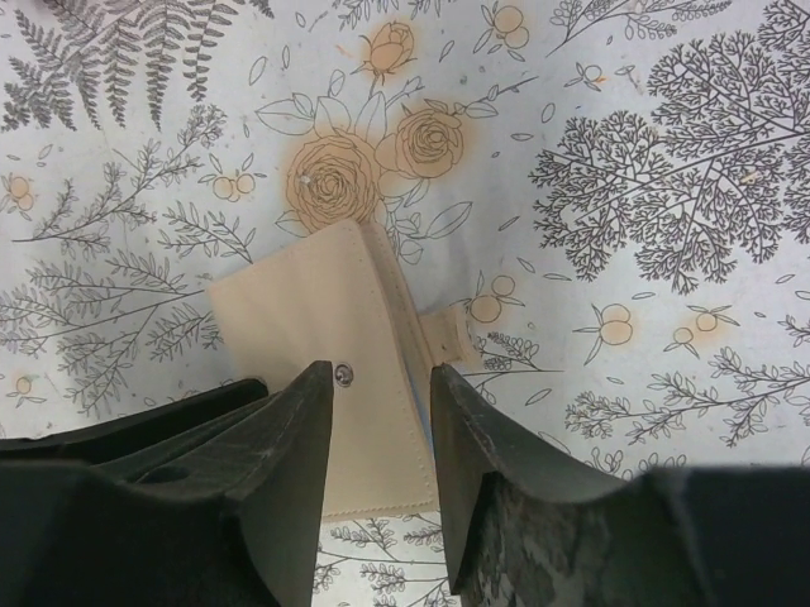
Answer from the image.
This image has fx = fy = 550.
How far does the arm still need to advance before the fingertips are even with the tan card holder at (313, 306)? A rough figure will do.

5 cm or so.

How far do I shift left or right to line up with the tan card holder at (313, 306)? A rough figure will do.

Just about 3 cm left.

